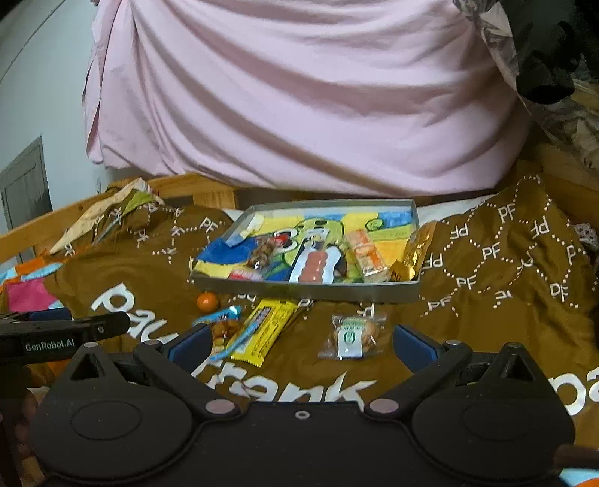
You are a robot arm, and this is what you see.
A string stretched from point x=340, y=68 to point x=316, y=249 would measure 38.9 centimeters.
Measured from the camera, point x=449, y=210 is 45.9 centimeters away.
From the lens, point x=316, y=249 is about 43.4 centimeters away.
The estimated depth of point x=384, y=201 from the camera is 51.9 centimeters.
